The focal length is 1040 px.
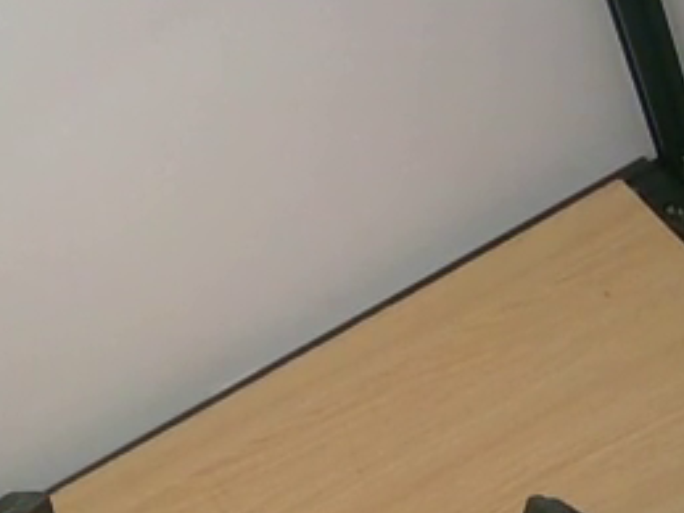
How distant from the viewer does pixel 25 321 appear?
0.816 meters

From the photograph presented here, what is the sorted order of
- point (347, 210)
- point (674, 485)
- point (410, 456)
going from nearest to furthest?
point (674, 485) < point (410, 456) < point (347, 210)

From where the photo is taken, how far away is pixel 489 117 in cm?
81.1

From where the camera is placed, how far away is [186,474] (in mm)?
785

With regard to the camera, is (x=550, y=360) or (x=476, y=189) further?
(x=476, y=189)

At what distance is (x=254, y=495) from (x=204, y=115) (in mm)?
276

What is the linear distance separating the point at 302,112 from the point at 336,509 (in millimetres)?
291

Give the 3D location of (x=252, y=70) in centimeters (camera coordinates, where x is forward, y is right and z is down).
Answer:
(76.0, -6.4, -13.0)

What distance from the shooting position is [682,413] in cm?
60.5

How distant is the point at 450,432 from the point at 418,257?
206 millimetres

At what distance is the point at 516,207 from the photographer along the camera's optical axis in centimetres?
85.1

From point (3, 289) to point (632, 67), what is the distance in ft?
1.664

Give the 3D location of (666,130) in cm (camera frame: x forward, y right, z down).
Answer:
(82.2, 24.9, -9.4)

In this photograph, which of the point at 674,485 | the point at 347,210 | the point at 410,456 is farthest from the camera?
the point at 347,210

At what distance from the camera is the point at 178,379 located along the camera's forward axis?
86.7 cm

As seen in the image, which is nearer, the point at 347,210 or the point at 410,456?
the point at 410,456

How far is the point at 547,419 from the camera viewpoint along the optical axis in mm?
652

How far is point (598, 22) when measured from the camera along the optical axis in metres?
0.794

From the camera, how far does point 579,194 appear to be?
0.841m

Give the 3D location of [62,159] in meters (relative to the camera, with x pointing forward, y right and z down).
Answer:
(0.762, -0.203, -0.068)

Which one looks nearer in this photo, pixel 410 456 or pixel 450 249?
pixel 410 456

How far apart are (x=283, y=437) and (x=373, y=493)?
0.112 meters

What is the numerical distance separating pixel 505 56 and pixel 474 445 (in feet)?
0.976
